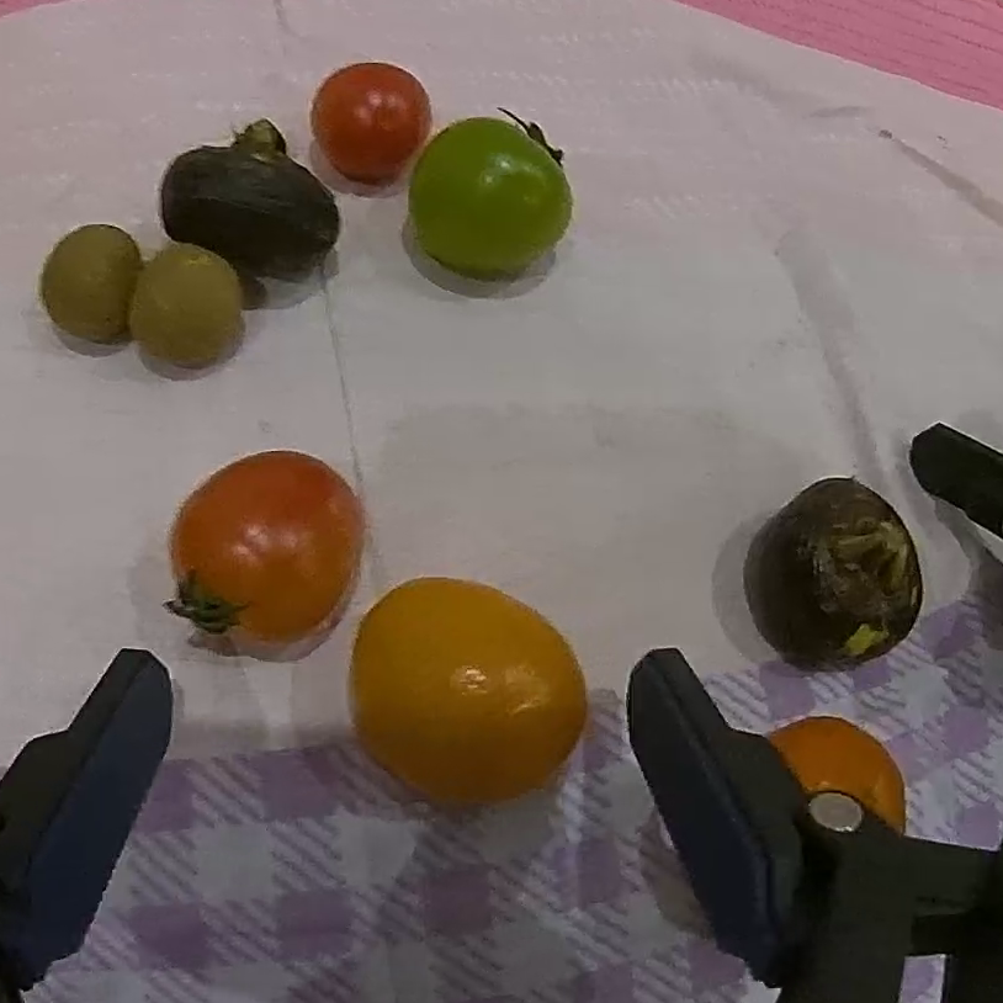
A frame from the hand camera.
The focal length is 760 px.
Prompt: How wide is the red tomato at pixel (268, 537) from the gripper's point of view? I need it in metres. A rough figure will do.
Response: 0.03 m

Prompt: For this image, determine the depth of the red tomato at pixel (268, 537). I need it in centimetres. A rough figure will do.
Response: 12 cm

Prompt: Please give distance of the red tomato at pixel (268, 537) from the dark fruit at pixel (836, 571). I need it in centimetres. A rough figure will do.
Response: 11 cm

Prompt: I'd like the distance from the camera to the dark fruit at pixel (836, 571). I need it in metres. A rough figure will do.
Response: 0.13 m

